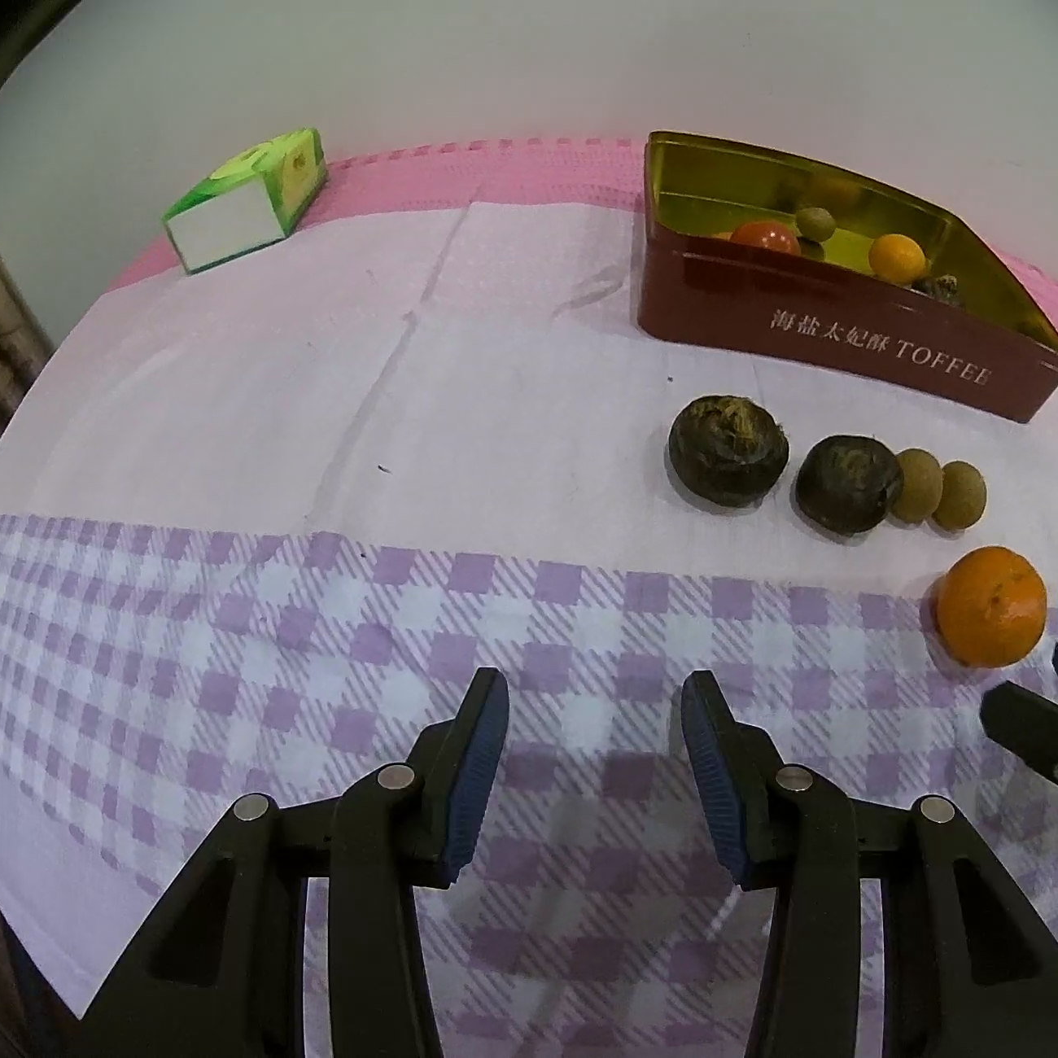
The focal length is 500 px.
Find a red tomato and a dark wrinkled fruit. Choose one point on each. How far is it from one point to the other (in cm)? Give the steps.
Red tomato: pixel (758, 233), depth: about 15.7 cm
Dark wrinkled fruit: pixel (727, 446), depth: about 14.3 cm
Difference across the image: about 9.4 cm
Depth difference = 15.7 - 14.3 = 1.4 cm
Distance = sqrt(difference across the image^2 + depth difference^2) = sqrt(9.4^2 + 1.4^2) = 9.5 cm
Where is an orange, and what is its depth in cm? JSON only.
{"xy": [994, 592], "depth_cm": 11.4}
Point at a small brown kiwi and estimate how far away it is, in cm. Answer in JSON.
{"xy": [962, 504], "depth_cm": 14.6}
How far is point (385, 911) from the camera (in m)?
0.047
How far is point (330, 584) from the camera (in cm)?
13.9
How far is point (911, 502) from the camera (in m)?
0.149
